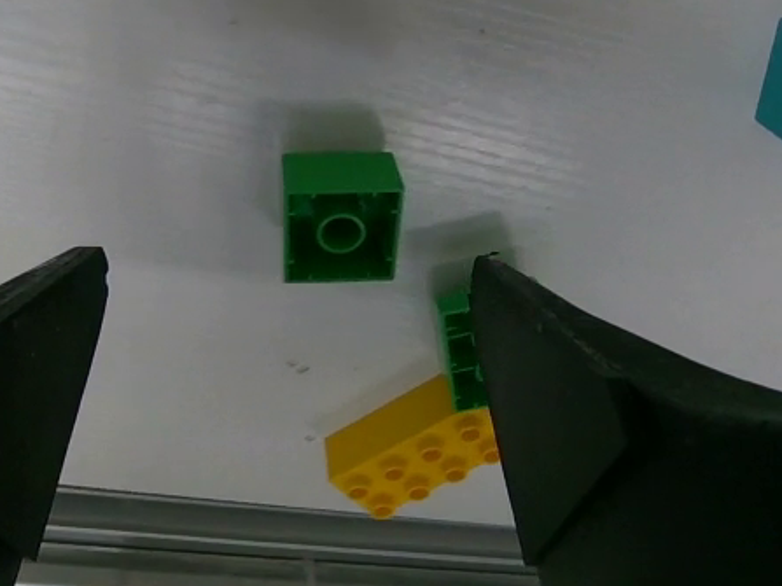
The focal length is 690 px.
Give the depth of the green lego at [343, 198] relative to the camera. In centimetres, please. 18.6 cm
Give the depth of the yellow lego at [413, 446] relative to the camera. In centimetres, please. 24.3 cm
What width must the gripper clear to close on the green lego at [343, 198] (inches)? 1.2 in
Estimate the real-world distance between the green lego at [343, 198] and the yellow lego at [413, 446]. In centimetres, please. 10.9 cm
